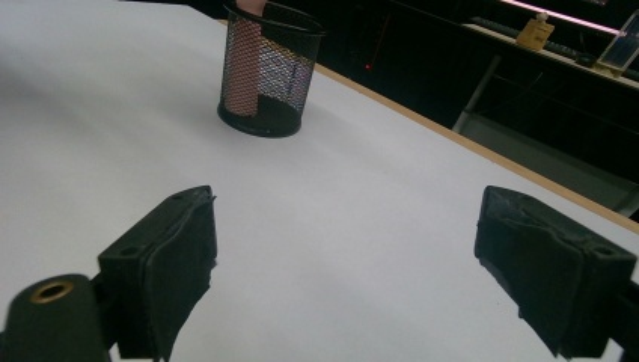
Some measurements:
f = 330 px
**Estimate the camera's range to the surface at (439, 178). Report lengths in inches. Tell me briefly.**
The camera sees the surface at (439, 178) at a depth of 12.9in.

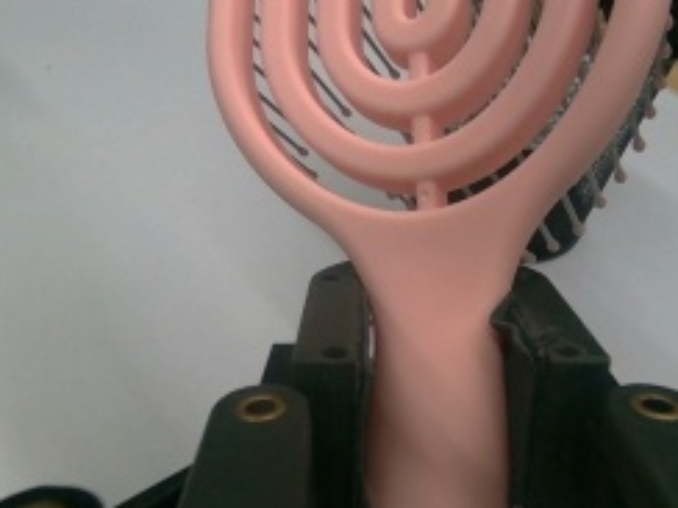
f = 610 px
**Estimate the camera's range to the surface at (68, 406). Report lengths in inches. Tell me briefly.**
The camera sees the surface at (68, 406) at a depth of 7.1in.

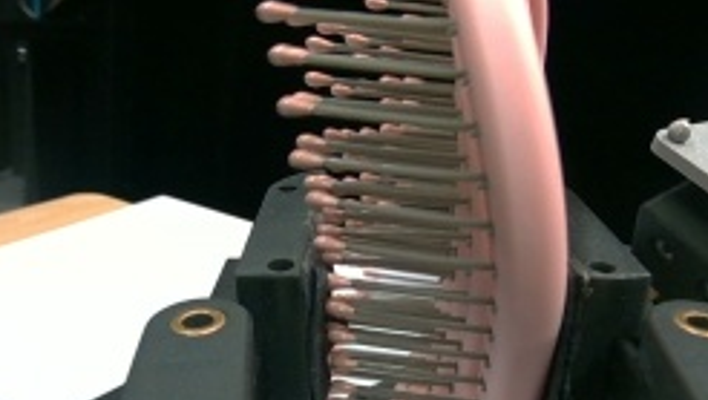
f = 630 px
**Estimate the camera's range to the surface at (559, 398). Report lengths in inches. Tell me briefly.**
The camera sees the surface at (559, 398) at a depth of 3.4in.

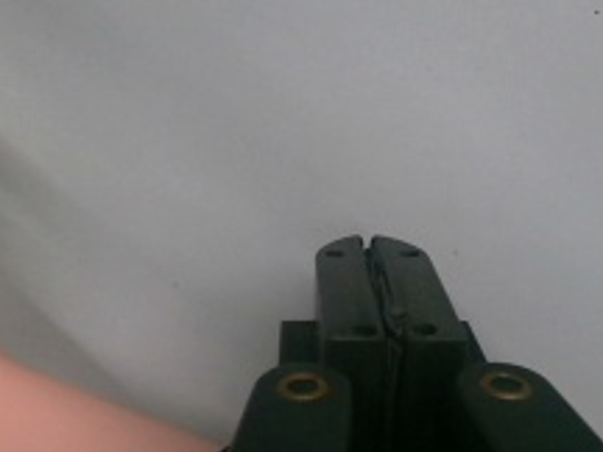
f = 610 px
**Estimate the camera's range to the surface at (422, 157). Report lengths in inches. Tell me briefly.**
The camera sees the surface at (422, 157) at a depth of 5.2in.

